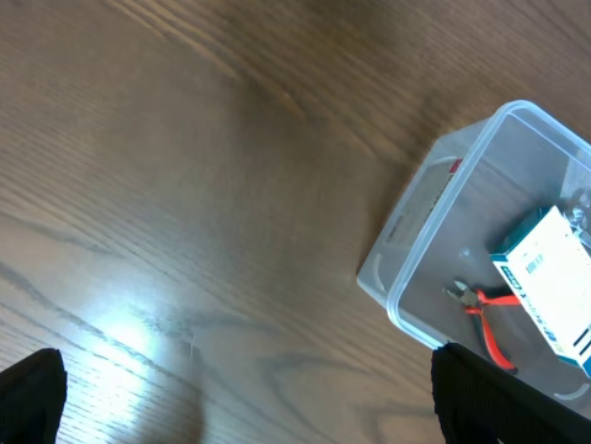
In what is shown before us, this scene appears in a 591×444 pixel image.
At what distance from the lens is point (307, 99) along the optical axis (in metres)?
0.355

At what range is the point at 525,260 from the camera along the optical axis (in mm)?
375

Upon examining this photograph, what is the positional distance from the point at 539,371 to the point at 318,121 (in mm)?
339

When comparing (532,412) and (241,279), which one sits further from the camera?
(241,279)

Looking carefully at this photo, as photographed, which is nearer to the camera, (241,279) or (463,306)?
(241,279)

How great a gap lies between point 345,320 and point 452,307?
0.354 ft

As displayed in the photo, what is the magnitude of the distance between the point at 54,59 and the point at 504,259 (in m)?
0.425

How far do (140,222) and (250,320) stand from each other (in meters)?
0.128

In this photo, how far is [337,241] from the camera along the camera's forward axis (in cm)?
36.9

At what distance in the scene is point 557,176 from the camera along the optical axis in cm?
37.7

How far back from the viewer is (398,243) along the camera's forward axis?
330 millimetres

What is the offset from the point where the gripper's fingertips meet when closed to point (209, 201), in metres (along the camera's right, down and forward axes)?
(-0.065, -0.051, 0.247)

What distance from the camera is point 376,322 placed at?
15.03 inches

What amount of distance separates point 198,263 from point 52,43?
8.48 inches

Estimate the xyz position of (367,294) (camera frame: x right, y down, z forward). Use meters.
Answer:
(0.066, 0.067, 0.378)

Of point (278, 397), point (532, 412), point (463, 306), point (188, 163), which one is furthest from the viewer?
point (463, 306)

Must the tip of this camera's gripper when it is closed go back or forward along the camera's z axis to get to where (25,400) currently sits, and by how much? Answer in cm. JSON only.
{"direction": "back", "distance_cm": 2.3}

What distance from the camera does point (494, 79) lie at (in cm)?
39.4

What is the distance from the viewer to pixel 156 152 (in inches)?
12.96

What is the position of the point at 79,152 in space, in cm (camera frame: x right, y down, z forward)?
(-17.9, -5.7, 31.5)

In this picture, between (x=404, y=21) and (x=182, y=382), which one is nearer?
(x=182, y=382)

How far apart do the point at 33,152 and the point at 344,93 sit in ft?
0.880

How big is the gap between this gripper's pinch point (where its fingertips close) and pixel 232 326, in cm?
26.8

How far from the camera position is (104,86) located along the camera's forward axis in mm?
317

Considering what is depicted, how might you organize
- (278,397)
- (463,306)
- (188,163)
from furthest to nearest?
1. (463,306)
2. (278,397)
3. (188,163)

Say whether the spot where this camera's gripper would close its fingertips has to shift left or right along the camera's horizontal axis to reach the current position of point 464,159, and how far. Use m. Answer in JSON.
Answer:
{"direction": "right", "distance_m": 0.126}

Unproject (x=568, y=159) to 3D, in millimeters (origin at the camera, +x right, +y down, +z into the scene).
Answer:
(211, -48, 328)
